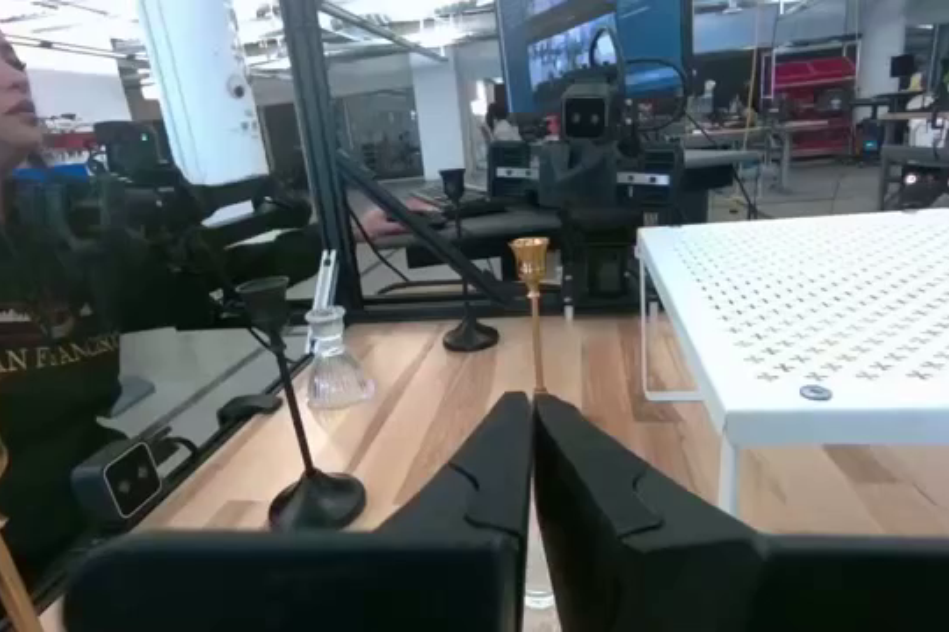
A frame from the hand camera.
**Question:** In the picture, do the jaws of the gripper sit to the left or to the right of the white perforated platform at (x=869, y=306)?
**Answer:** left

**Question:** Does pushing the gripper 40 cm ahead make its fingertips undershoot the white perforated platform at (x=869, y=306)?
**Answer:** no

